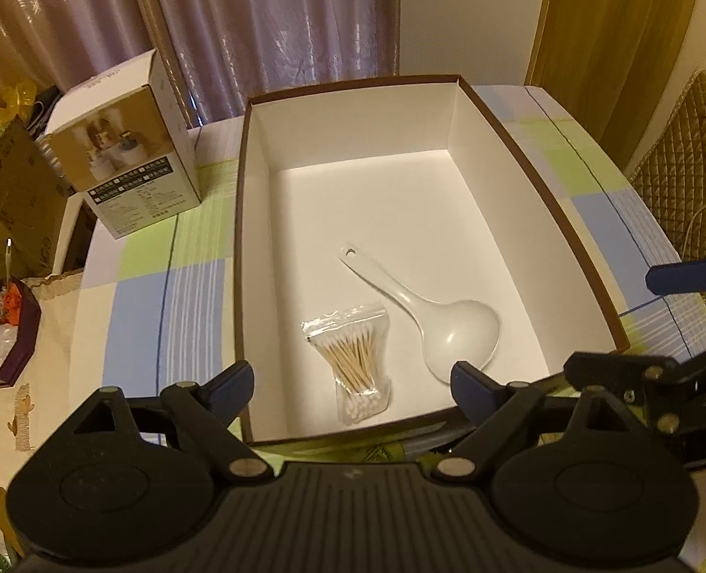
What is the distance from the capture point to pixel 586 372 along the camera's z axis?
12.0 centimetres

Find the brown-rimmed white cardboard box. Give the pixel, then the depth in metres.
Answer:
[244, 243], 0.247 metres

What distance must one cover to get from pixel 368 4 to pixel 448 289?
1215 mm

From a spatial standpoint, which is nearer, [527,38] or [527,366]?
[527,366]

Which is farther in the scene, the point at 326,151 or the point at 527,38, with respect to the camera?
the point at 527,38

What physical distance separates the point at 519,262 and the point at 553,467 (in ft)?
0.95

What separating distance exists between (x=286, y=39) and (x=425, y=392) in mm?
1320

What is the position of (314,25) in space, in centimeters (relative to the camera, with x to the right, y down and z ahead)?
(-14.1, -95.6, 104.0)

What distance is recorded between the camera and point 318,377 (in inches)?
11.50

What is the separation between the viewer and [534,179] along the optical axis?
0.26 m

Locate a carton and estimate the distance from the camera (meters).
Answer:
(135, 144), 0.295 meters

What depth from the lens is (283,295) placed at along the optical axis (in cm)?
33.3

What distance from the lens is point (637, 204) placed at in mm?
379

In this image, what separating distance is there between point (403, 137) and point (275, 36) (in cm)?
104.9

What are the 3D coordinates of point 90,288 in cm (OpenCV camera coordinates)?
(-32.0, 0.5, 34.5)

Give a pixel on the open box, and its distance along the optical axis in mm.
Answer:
(524, 177), 266 mm

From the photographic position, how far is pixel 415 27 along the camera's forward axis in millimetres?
923

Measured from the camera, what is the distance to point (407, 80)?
33.6 centimetres

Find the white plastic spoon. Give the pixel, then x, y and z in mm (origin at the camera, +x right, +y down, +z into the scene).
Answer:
[446,326], at (80, 34, 295)

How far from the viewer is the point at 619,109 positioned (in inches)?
23.49

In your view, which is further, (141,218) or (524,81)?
(524,81)
